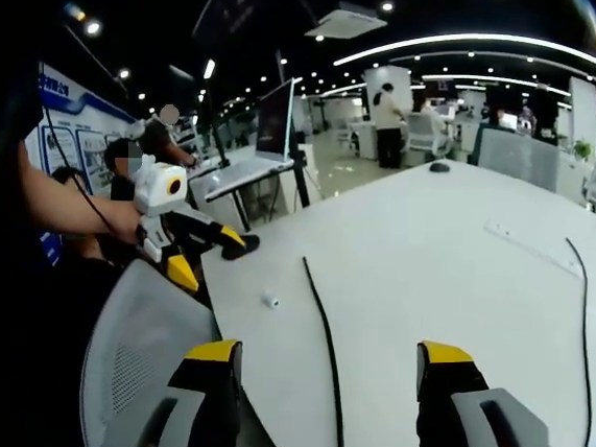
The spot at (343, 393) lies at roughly 7.6 inches from the camera.
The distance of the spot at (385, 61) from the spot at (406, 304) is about 250.2 inches.
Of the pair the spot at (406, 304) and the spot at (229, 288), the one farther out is the spot at (229, 288).
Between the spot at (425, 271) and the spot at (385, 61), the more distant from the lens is the spot at (385, 61).
